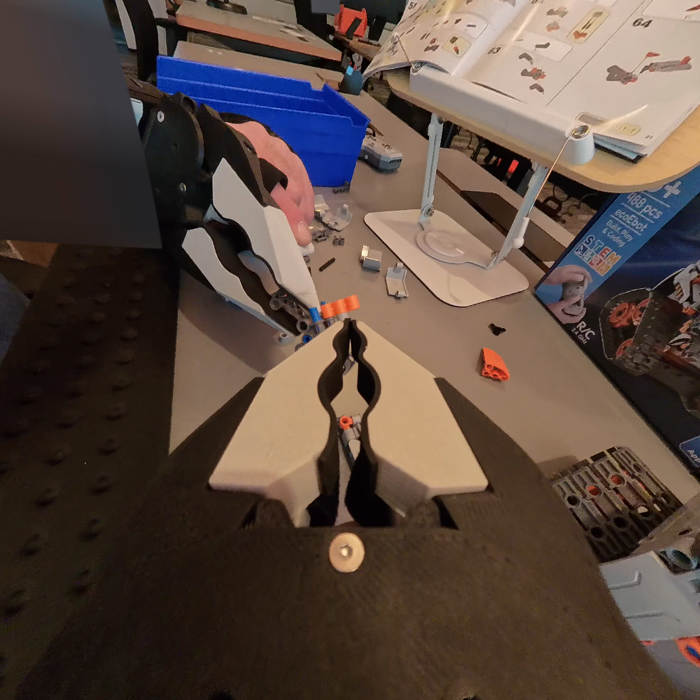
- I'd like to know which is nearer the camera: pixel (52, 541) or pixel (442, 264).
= pixel (52, 541)
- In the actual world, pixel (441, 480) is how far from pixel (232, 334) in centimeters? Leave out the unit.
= 24.2
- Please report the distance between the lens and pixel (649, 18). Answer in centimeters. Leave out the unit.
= 24.0
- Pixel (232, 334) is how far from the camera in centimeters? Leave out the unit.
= 26.6
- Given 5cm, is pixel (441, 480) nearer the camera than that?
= No.
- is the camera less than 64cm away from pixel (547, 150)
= Yes.
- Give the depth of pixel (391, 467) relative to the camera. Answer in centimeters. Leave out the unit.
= 6.8
